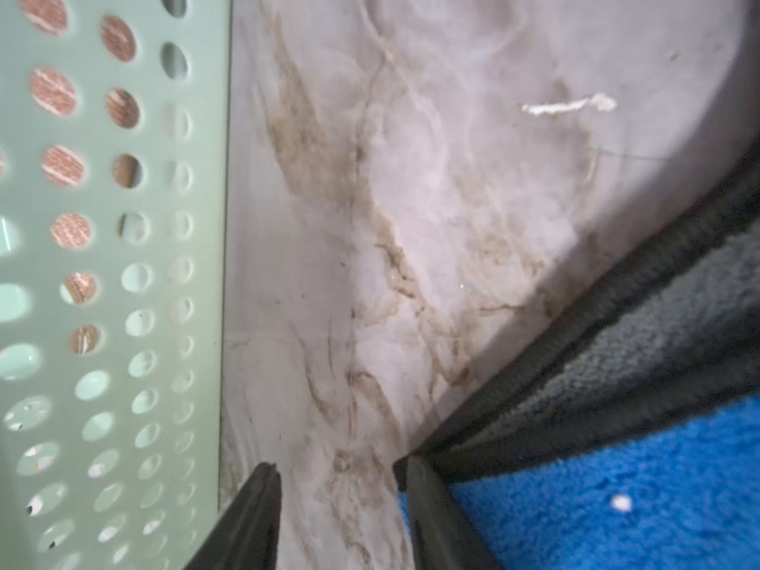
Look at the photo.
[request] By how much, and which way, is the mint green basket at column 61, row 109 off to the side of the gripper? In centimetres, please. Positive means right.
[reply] -6.3
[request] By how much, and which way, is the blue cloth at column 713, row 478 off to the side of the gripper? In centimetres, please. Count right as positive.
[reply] +6.9
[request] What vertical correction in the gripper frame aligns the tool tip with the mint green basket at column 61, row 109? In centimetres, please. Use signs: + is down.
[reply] -9.0
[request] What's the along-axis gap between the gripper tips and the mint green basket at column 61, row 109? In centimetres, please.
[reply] 1.7
